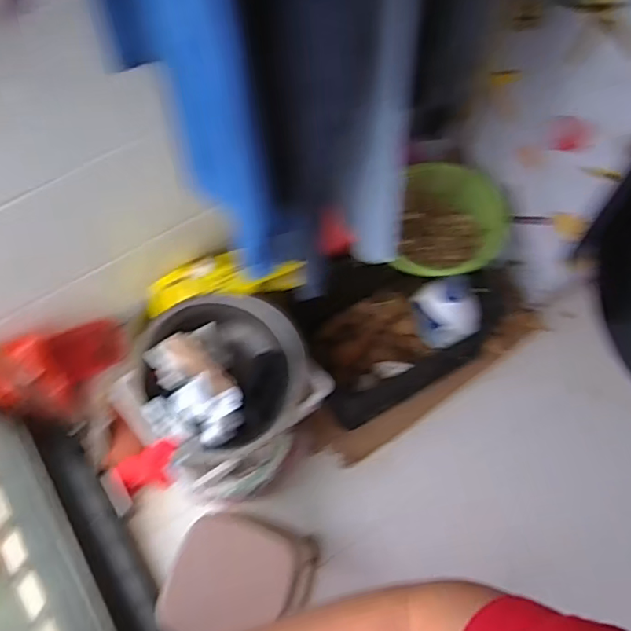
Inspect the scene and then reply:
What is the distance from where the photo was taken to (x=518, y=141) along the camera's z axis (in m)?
1.176

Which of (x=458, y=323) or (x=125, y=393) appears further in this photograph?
(x=458, y=323)

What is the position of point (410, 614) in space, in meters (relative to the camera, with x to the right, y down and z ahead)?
(0.061, 0.193, 0.329)

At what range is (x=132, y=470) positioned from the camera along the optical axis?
4.220ft

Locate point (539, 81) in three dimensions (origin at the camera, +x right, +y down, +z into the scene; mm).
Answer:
(420, -433, 1053)

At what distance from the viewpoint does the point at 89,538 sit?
1135 mm

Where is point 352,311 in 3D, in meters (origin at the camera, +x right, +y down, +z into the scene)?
(0.101, -0.005, 1.483)

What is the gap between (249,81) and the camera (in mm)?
638

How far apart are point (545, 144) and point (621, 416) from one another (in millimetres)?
714

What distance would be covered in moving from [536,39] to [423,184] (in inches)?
14.81

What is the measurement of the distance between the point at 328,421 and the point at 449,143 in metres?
0.729

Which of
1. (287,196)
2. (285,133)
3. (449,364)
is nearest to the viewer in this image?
(285,133)

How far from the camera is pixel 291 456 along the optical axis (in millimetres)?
1293

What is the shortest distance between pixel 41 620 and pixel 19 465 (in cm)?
34.4

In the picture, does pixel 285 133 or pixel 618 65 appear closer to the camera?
pixel 285 133

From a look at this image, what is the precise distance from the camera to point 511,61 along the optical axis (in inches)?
43.24

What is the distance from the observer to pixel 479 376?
149.7 centimetres

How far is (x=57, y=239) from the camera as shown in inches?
50.37

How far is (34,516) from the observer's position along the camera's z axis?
118.1 centimetres

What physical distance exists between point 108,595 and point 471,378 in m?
1.052

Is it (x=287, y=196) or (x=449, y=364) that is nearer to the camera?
(x=287, y=196)

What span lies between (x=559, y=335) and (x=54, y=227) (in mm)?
1268

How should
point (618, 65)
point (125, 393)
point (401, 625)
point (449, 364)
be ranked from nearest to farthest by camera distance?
point (401, 625), point (618, 65), point (125, 393), point (449, 364)
